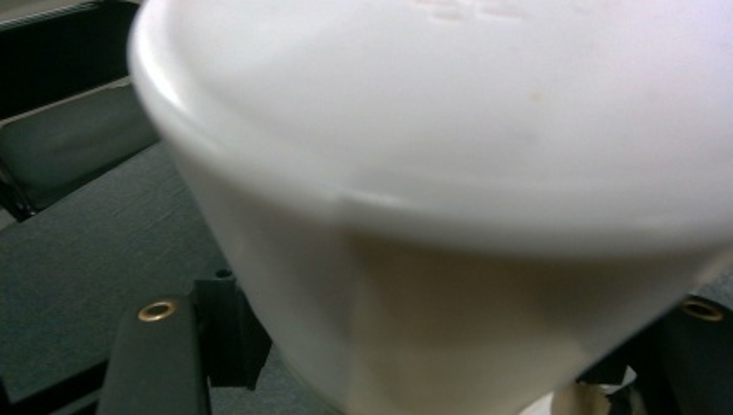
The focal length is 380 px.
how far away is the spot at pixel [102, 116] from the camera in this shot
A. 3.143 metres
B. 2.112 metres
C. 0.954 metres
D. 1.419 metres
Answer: C
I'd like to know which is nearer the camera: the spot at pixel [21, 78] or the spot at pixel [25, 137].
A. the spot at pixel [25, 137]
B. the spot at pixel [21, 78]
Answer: B
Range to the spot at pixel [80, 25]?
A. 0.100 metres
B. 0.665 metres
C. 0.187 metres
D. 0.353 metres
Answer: B
